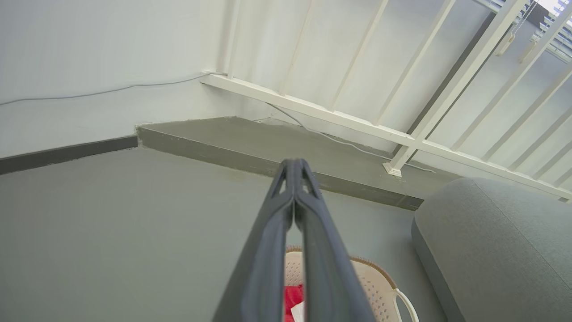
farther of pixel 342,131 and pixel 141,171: pixel 342,131
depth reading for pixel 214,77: 70 cm
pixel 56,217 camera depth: 45 cm
